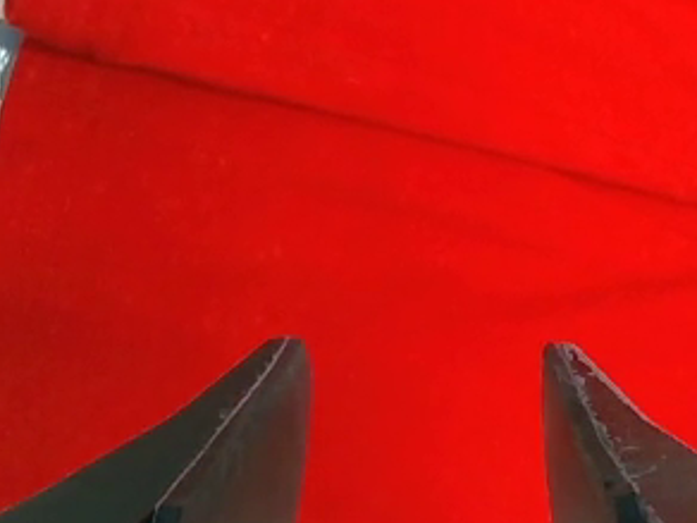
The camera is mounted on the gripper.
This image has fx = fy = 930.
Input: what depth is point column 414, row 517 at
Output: Depth: 28.2 cm.
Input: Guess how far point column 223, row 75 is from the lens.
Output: Approximately 23.9 cm.
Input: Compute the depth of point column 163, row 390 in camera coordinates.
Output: Roughly 24.4 cm.
